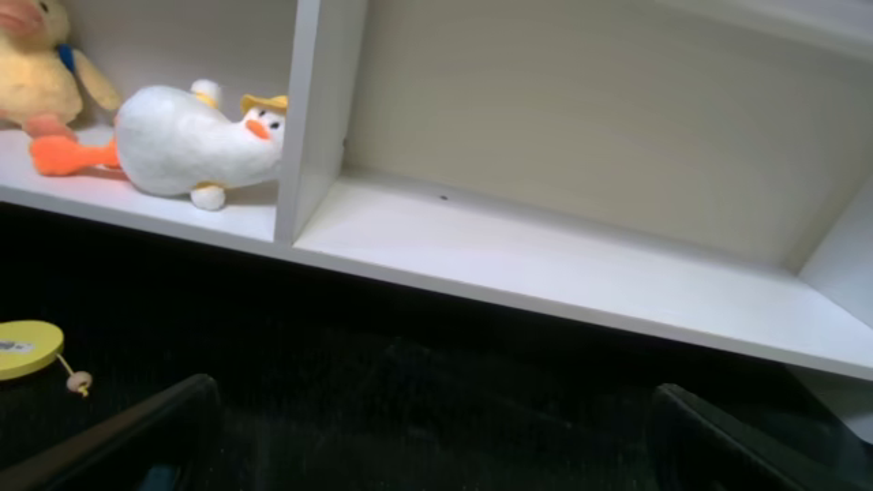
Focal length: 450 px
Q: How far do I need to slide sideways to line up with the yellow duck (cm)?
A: It comes to 32.2 cm to the left.
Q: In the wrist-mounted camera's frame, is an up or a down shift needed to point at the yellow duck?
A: I'd say up.
